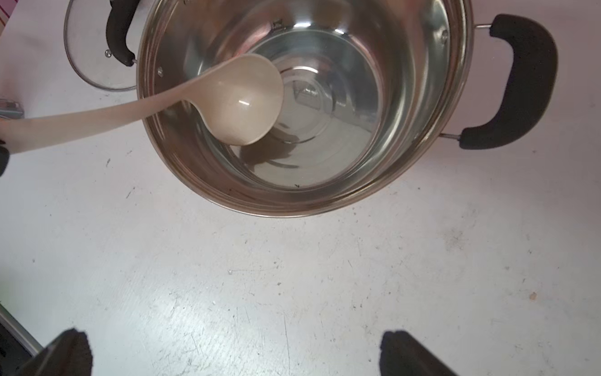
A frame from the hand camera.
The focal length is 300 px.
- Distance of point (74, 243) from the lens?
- about 35.9 cm
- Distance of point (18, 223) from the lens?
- about 37.0 cm
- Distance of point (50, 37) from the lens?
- about 41.3 cm
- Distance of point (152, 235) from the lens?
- about 35.1 cm
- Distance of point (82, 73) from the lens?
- about 39.5 cm
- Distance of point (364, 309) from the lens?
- about 32.2 cm
